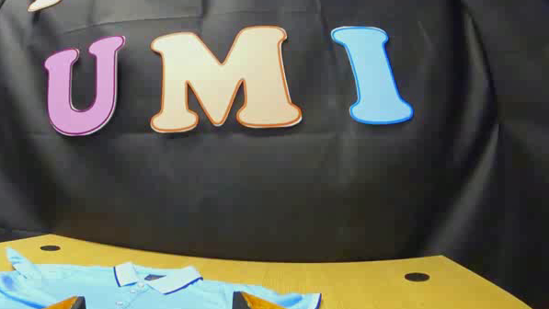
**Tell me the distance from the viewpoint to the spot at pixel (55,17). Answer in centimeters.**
66.8 cm from the camera.

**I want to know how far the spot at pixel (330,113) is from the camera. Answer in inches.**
Somewhere near 27.5 in.

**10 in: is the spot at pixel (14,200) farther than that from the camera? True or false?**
true

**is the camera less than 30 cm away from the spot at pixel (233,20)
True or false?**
false

